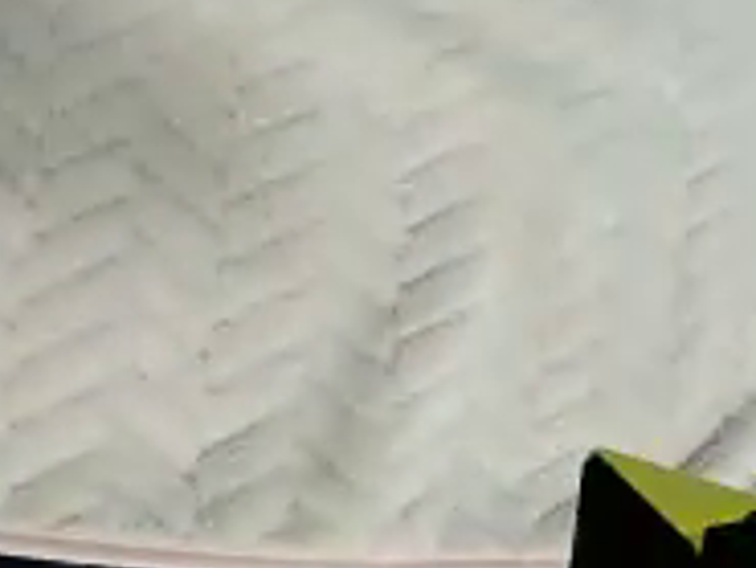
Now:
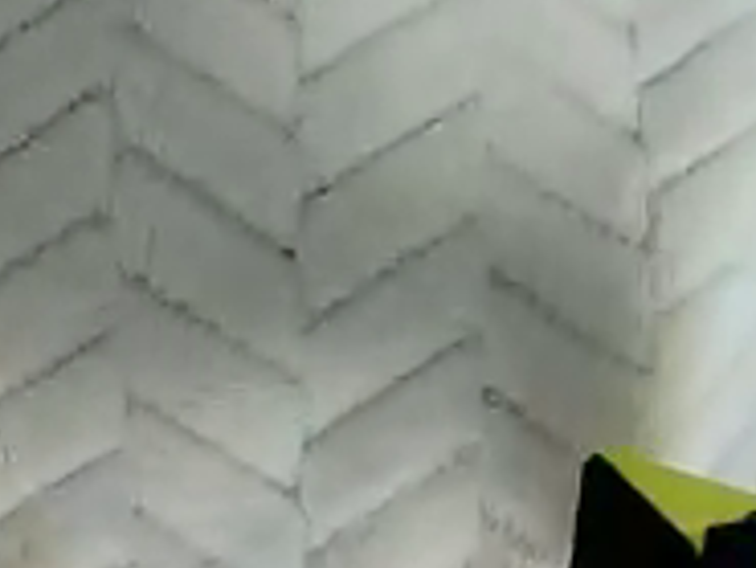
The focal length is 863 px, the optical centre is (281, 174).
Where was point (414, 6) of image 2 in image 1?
[281, 237]
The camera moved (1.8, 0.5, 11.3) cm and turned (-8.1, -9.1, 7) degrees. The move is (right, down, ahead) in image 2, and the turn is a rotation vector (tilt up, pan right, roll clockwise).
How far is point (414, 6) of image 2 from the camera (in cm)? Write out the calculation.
Same point in image 1: (281, 237)
Lens distortion: small
Corrected for the turn = (281, 237) rotated by (8.1, 9.1, -7) degrees = (419, 106)
Disparity in y = 106 - 6 = 100 px
Pixels from centre = 106 - 174 = -68 px
Depth = (focal length * move down - pixels from centre * move ahead) / disparity = (863 * 0.5 - (-68) * 11.3) / 100 = (431.5 - (-768.4)) / 100 = 1199.9 / 100 = 12.0 cm
